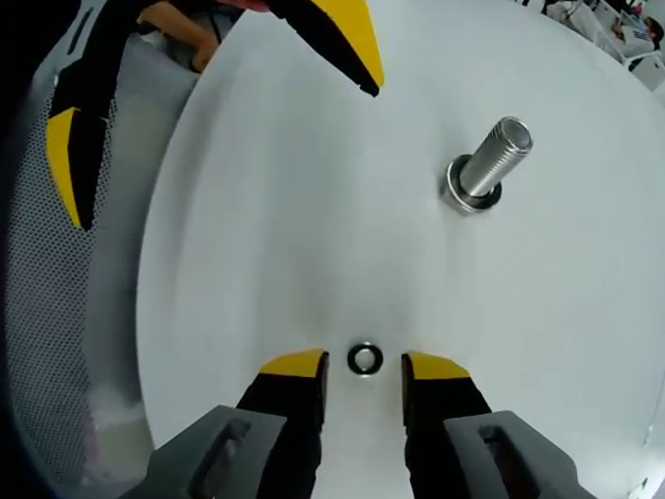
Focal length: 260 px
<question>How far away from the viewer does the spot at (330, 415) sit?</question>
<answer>12.6 cm</answer>
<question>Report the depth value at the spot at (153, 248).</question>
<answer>15.9 cm</answer>
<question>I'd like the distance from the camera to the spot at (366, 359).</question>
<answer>13.1 cm</answer>
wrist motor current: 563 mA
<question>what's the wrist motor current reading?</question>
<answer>the wrist motor current is 563 mA.</answer>
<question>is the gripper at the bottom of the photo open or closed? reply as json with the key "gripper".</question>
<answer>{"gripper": "open"}</answer>
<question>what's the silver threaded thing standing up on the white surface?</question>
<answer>it's a metal bolt standing on its head.</answer>
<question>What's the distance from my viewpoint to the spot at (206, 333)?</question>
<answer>14.2 cm</answer>
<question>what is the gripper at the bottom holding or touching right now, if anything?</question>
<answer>nothing that i can see</answer>
